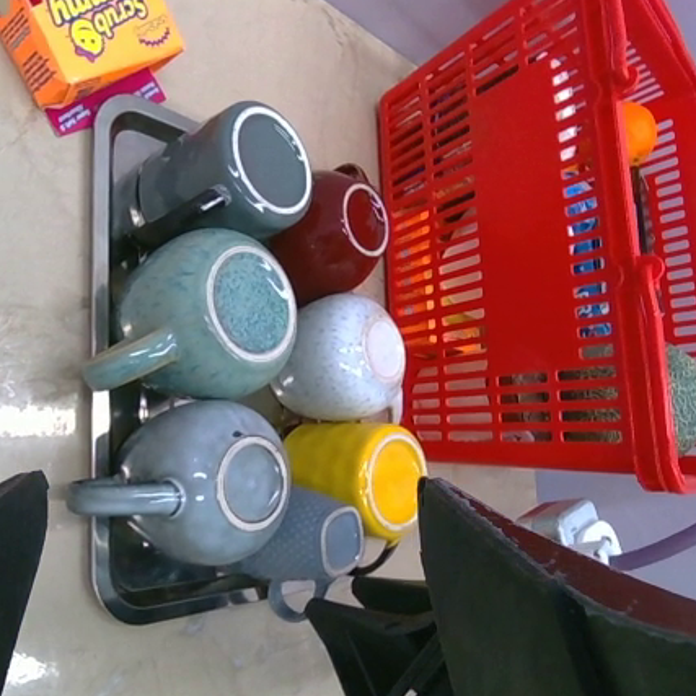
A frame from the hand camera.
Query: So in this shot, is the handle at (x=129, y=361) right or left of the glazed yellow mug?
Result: left
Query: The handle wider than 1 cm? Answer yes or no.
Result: yes
